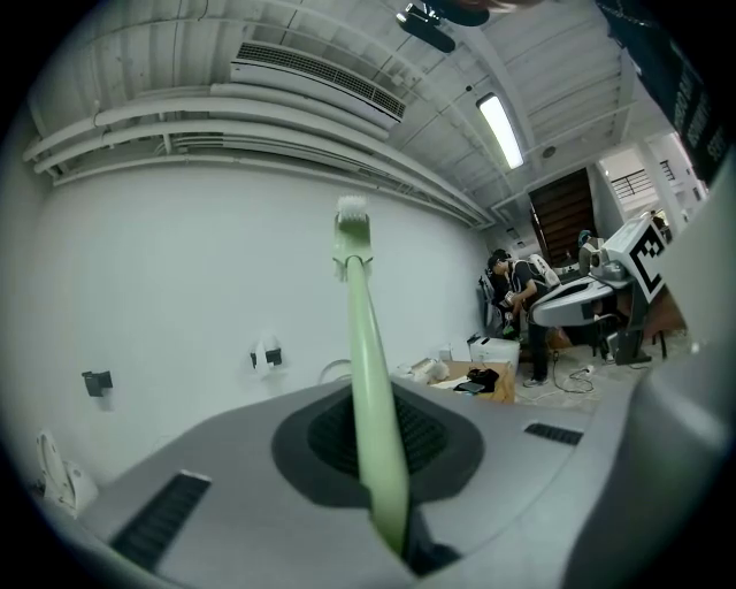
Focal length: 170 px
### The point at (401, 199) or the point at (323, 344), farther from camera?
point at (401, 199)

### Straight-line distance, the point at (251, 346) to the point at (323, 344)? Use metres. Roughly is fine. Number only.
0.4

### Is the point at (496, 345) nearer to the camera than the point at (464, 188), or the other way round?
point at (496, 345)

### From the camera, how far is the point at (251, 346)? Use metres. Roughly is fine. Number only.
0.9

